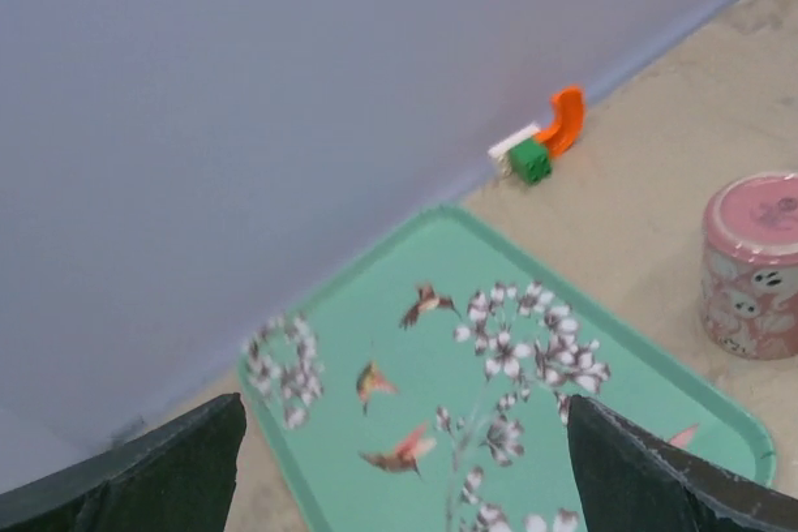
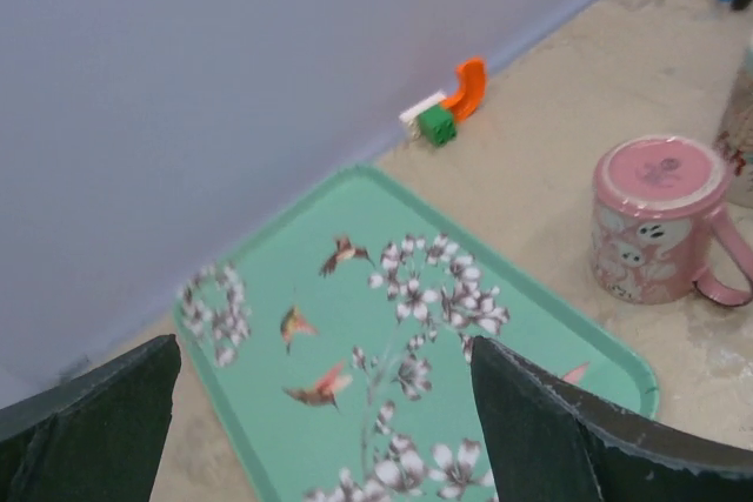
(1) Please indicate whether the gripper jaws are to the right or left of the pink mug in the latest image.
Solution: Left
